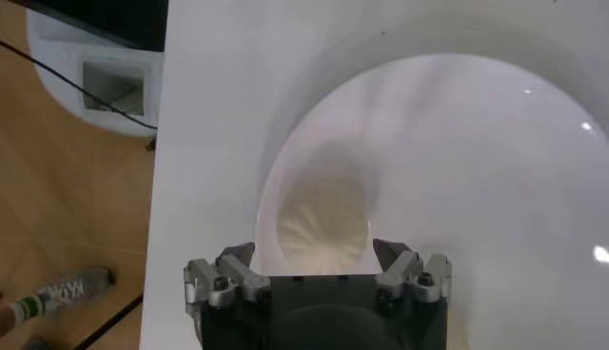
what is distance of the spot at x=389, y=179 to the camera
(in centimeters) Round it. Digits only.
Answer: 29
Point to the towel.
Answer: no towel in view
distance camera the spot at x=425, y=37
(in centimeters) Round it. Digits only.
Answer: 28
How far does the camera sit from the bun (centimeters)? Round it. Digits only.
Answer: 25
